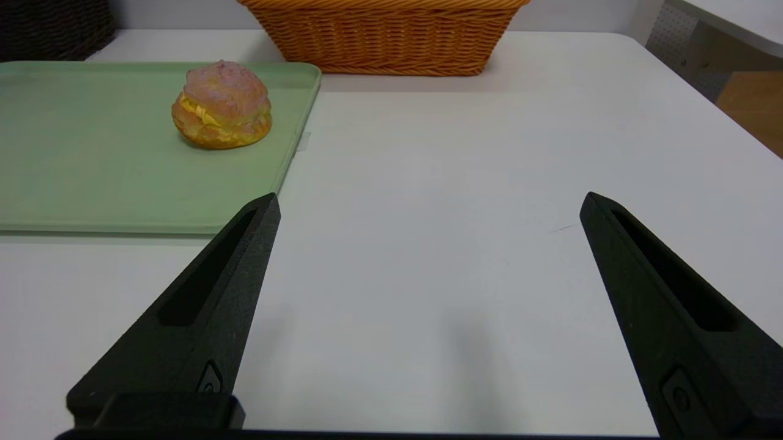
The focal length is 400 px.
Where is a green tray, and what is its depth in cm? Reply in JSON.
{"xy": [104, 173], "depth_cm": 31.2}
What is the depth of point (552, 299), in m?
0.23
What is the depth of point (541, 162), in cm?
32.6
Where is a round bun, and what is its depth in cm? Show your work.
Position in the image: (221, 107)
Edge pixels: (171, 115), (267, 95)
Size in the image = sqrt((267 - 171)**2 + (115 - 95)**2) = 98 px
True size ~ 7.9 cm
Distance = focal length * true size / size in the image = 400 * 7.9 / 98 = 32.2 cm
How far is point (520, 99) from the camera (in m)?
0.41
